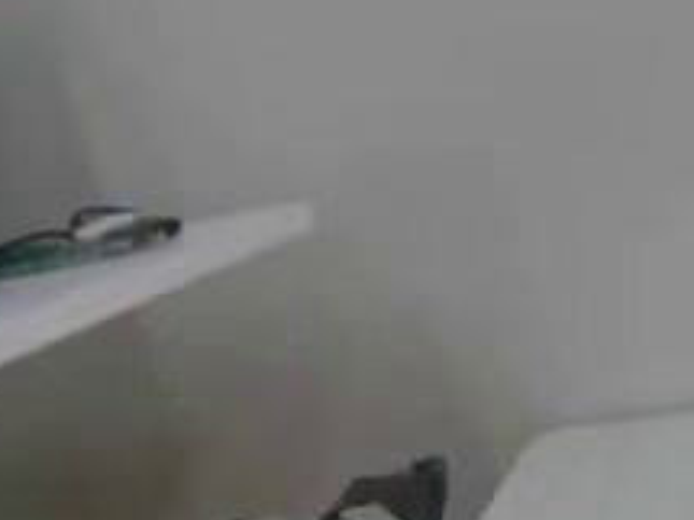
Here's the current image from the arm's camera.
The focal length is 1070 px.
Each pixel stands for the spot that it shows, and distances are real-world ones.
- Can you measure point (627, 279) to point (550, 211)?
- roughly 7.6 cm
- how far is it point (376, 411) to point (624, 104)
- roughly 32.3 cm
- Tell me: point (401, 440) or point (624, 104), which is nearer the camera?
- point (624, 104)
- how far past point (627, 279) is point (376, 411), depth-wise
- roughly 11.8 cm
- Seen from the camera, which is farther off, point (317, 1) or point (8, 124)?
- point (8, 124)
